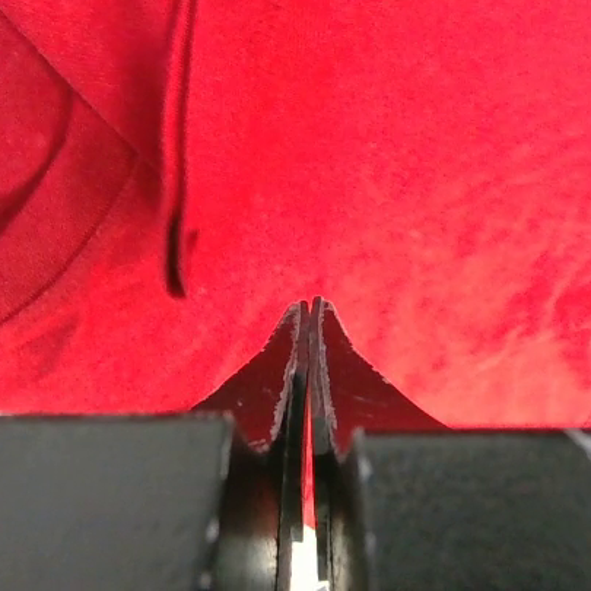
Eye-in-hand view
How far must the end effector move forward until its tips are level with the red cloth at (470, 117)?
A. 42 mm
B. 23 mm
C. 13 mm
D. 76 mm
D
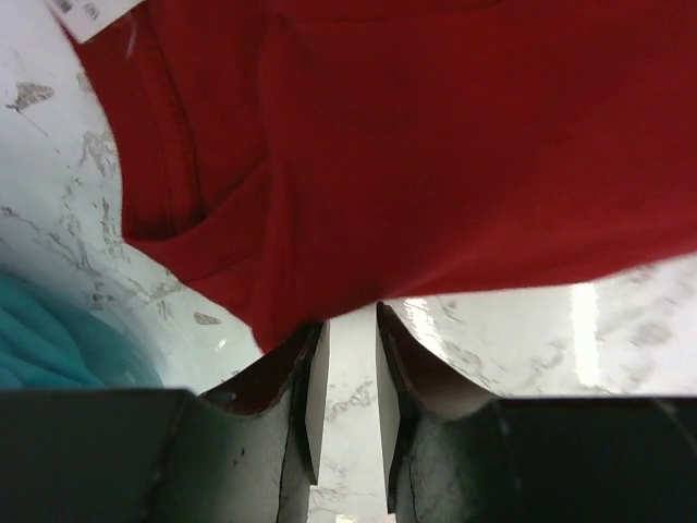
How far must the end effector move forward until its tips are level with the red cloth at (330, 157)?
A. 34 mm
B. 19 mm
B
